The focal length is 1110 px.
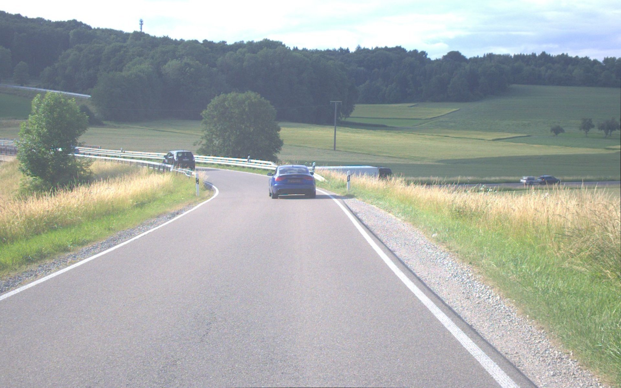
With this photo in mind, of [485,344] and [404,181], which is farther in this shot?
[404,181]

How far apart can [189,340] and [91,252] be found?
10960 mm

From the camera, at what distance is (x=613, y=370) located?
8.54 meters

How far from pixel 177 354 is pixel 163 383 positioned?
1321mm

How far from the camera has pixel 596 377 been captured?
27.7 feet

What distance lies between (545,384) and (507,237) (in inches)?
580

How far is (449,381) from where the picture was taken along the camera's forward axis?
810 cm

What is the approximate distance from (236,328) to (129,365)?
2.21m

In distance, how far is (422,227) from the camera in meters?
28.3

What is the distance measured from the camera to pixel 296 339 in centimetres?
1001

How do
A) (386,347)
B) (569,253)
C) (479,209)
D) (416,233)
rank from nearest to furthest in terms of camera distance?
1. (386,347)
2. (569,253)
3. (416,233)
4. (479,209)

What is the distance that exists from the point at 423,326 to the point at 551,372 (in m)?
2.27

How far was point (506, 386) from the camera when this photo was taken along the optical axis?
313 inches

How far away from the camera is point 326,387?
7.90 m

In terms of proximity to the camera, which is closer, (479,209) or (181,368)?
(181,368)

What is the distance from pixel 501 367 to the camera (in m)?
8.68

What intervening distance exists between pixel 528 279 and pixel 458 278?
4.94 feet

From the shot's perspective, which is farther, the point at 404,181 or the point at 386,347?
the point at 404,181

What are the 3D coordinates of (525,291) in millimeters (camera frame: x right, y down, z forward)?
(2715, 1255, 13845)

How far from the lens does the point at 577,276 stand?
15185 mm

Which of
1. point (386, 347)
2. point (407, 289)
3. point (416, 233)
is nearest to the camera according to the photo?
point (386, 347)

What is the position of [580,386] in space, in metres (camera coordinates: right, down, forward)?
(1.98, 1.42, 8.07)

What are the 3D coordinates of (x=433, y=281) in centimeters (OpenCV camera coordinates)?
(179, 131, 1589)
